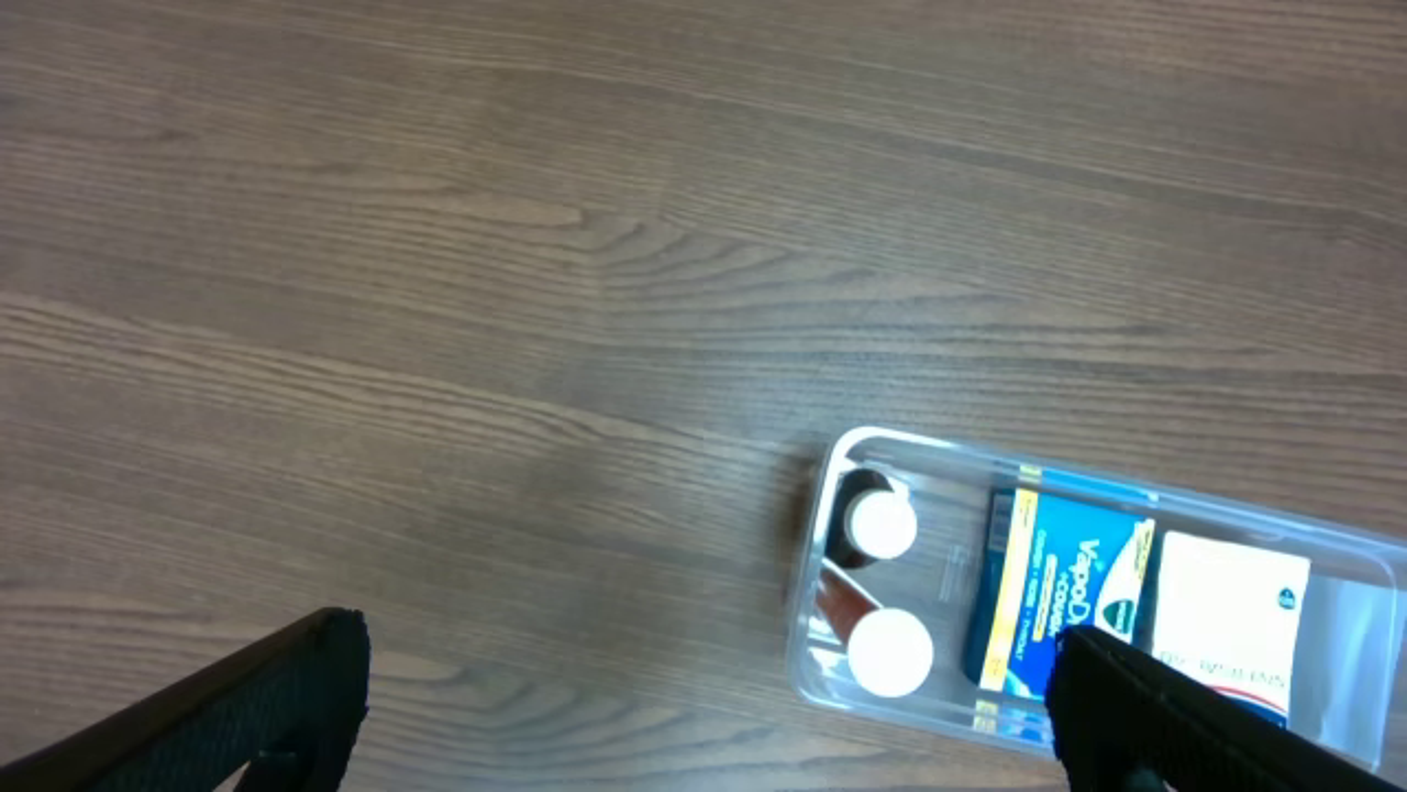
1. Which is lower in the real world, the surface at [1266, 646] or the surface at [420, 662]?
surface at [420, 662]
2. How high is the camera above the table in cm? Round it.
43
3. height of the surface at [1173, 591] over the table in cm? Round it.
4
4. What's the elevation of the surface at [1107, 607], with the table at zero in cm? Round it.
4
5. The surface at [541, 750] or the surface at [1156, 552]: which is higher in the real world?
surface at [1156, 552]
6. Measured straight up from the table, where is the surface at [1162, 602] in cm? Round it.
4
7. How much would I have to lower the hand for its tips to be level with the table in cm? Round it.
33
